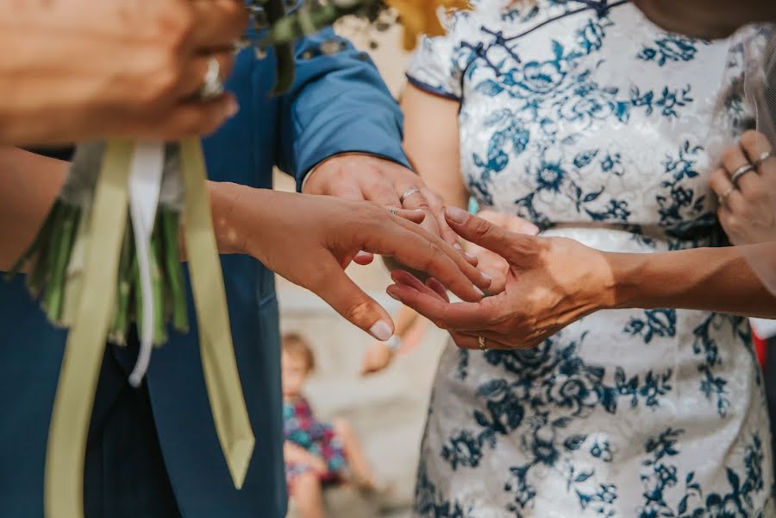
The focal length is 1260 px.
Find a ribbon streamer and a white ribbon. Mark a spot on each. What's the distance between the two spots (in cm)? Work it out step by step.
Ribbon streamer: pixel (214, 317), depth ≈ 75.3 cm
White ribbon: pixel (142, 238), depth ≈ 72.4 cm
Difference in the image plane ≈ 5.9 cm
Depth difference = 75.3 − 72.4 = 2.9 cm
Straight-line distance = √(difference in the image plane² + depth difference²) = √(5.9² + 2.9²) = 6.6 cm
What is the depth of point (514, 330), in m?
1.039
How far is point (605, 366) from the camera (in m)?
1.085
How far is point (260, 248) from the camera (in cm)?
89.4
